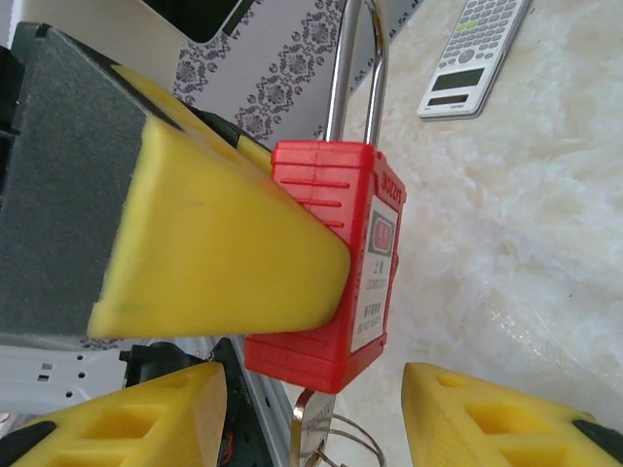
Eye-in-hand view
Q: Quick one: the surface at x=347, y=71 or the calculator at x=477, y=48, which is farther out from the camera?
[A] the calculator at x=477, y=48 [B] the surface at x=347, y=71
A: [A]
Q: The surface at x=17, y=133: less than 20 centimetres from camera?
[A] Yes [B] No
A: [A]
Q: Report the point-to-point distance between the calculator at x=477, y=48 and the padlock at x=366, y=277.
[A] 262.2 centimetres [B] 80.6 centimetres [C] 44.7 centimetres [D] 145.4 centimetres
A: [C]
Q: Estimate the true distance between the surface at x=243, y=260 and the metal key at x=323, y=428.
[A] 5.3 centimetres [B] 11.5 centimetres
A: [A]
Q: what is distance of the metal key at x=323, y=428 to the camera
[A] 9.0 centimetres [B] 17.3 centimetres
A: [A]
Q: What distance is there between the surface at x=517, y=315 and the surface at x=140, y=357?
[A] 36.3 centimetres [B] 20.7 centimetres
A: [A]
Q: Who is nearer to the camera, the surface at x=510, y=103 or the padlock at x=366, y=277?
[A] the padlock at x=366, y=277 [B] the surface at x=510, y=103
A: [A]
